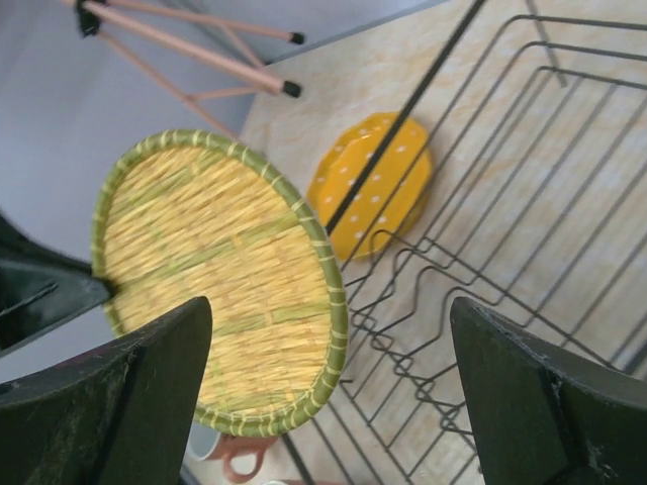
How far back from the lens is the spot at pixel 590,413?
Roughly 66 mm.
the spot at pixel 629,399 further from lens than the plate at 208,274
Yes or no?
No
I want to know how far the plate at 208,274 is from the spot at pixel 629,399.
The distance is about 216 mm.
